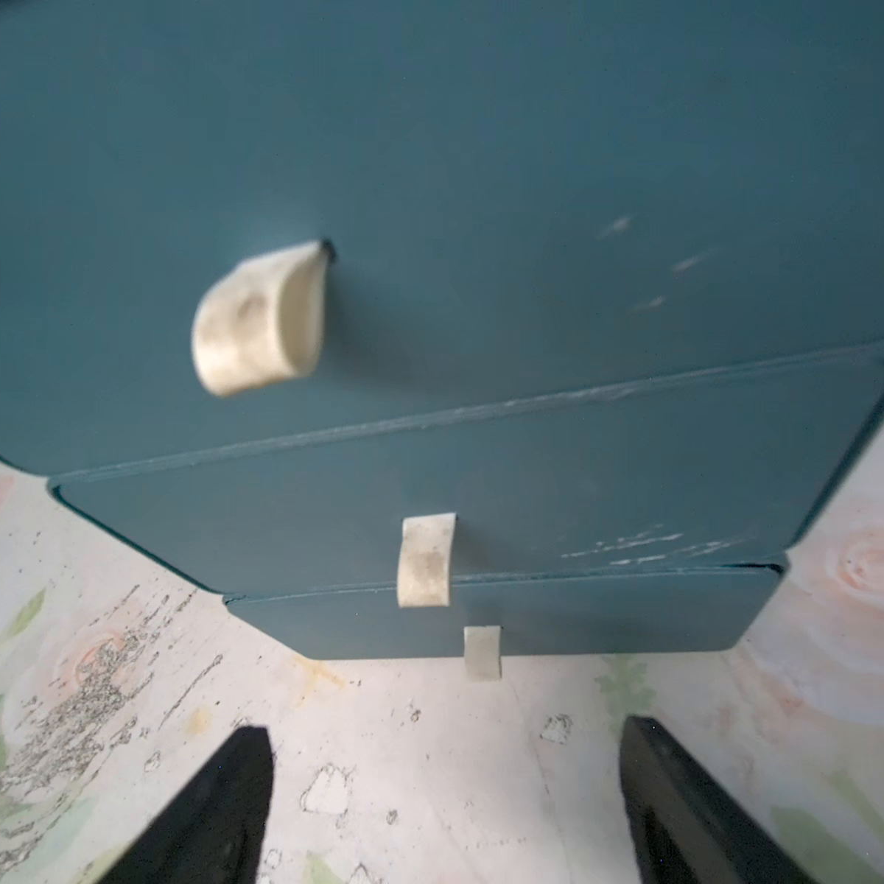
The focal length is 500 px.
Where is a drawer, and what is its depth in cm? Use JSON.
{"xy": [653, 474], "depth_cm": 10.8}
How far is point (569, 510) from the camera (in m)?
0.122
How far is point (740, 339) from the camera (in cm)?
7.9
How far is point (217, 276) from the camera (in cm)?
7.5
